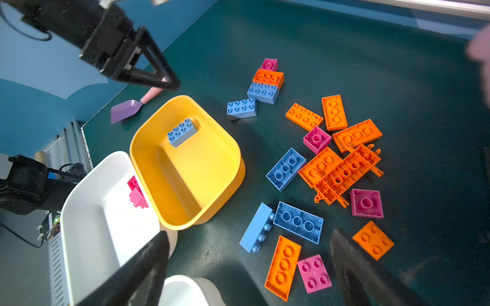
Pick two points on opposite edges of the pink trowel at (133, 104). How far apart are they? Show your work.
True size ≈ 16.5 cm
Edges: (110, 116), (160, 92)
Size in the image = √((160 − 110)² + (116 − 92)²) = 55 px
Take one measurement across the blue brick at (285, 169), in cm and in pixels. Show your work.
True size ≈ 6.5 cm
Edges: (273, 184), (300, 154)
Size in the image = √((300 − 273)² + (184 − 154)²) = 40 px
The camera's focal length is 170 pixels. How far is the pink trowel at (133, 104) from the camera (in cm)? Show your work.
Distance from the camera = focal length × true size ÷ size in the image = 170 × 16.5 ÷ 55 = 51.0 cm
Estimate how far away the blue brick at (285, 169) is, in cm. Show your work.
Distance from the camera = focal length × true size ÷ size in the image = 170 × 6.5 ÷ 40 = 27.6 cm
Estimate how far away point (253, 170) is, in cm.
32.1
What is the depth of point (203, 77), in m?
0.484
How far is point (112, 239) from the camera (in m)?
0.346
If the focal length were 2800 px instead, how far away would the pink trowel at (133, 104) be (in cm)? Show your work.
Distance from the camera = focal length × true size ÷ size in the image = 2800 × 16.5 ÷ 55 = 840.0 cm
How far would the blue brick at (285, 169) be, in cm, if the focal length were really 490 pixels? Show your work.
Distance from the camera = focal length × true size ÷ size in the image = 490 × 6.5 ÷ 40 = 79.6 cm
